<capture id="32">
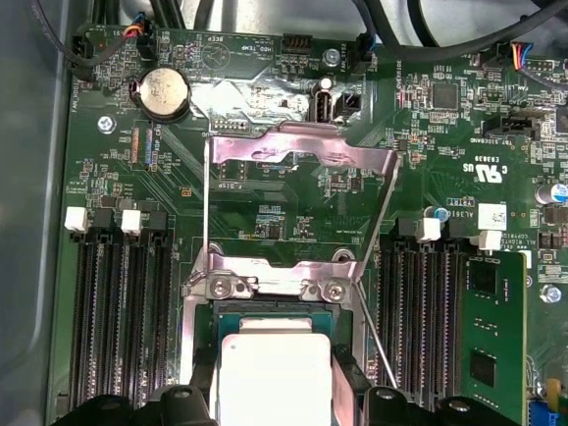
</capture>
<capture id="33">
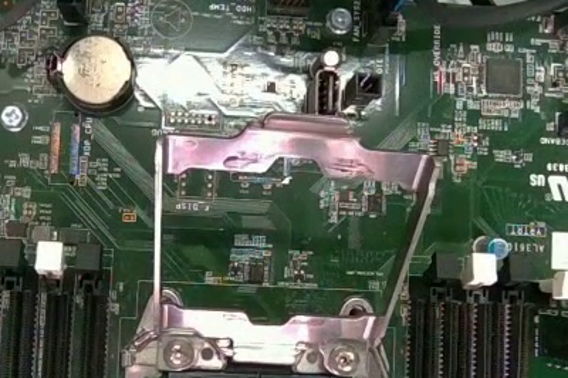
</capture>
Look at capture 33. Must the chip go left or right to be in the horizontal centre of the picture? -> left
